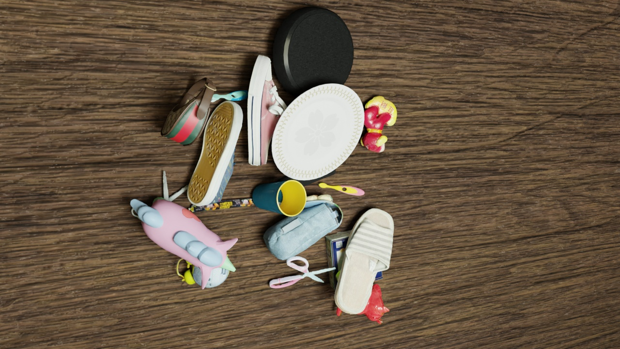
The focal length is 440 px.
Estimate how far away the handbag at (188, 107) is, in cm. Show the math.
Edge pixels: (205, 77), (177, 142)
True span parallel to the image plane ≈ 13.8 cm
Apparent span = √((205 − 177)² + (142 − 77)²) = 71 px
Distance = focal length × true span / apparent span = 440 × 13.8 / 71 = 85.5 cm
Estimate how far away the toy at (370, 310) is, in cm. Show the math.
Edge pixels: (337, 315), (380, 288)
True span parallel to the image plane ≈ 13.4 cm
Apparent span = √((380 − 337)² + (315 − 288)²) = 51 px
Distance = focal length × true span / apparent span = 440 × 13.4 / 51 = 115.6 cm
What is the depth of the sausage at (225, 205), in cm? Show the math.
Edge pixels: (188, 208), (252, 201)
True span parallel to the image plane ≈ 14.7 cm
Apparent span = √((252 − 188)² + (208 − 201)²) = 64 px
Distance = focal length × true span / apparent span = 440 × 14.7 / 64 = 101.1 cm
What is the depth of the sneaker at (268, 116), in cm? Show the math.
Edge pixels: (265, 56), (265, 164)
True span parallel to the image plane ≈ 23.6 cm
Apparent span = 164 − 56 = 108 px
Distance = focal length × true span / apparent span = 440 × 23.6 / 108 = 96.1 cm
